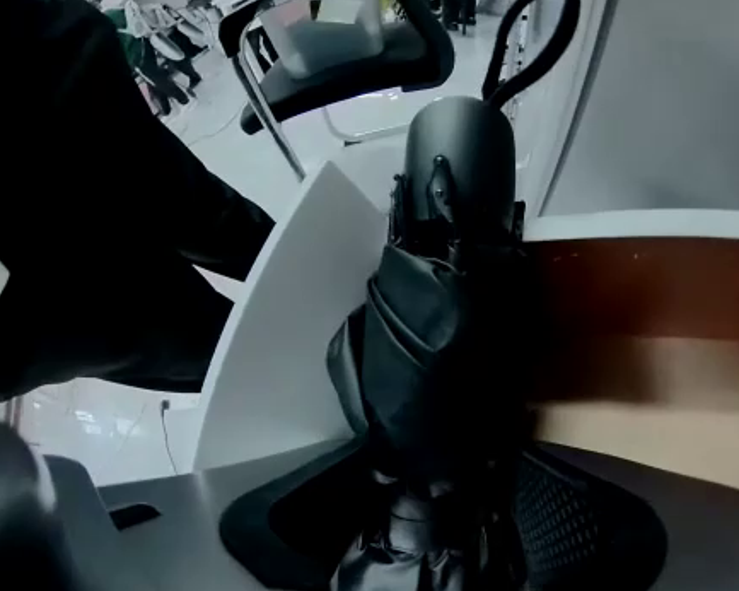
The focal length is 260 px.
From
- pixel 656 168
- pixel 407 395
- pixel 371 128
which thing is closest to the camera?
pixel 407 395

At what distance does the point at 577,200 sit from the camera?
0.345 m

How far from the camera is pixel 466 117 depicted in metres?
0.078

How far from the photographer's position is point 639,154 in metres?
0.219

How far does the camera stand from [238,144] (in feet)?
3.520

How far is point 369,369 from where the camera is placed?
0.087 meters

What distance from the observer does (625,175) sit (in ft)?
0.844

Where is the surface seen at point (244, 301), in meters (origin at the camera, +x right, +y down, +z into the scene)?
(-0.049, 0.002, 0.101)

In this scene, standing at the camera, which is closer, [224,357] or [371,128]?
[224,357]

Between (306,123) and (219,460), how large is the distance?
1.268 m

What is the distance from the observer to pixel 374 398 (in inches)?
3.36

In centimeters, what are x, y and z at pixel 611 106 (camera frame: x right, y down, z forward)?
(28.8, -25.3, 19.5)

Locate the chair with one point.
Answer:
(349,45)

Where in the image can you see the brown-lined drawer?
[707, 386]

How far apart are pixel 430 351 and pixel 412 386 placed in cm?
1.3

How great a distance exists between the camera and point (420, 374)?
0.070 meters

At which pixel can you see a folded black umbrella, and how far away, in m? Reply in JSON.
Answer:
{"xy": [434, 333], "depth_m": 0.069}

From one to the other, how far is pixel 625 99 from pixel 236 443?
0.476m

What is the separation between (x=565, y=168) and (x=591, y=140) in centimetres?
6.3
